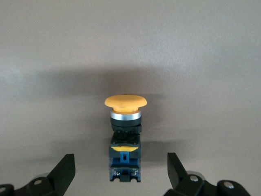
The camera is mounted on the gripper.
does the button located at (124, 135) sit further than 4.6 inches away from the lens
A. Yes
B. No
A
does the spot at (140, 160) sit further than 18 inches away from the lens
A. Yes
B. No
B
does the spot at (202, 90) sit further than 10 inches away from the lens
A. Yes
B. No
B
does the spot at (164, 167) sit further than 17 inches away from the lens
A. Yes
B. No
B
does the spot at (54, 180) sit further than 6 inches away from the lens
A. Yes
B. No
B
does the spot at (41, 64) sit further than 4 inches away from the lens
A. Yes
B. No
A
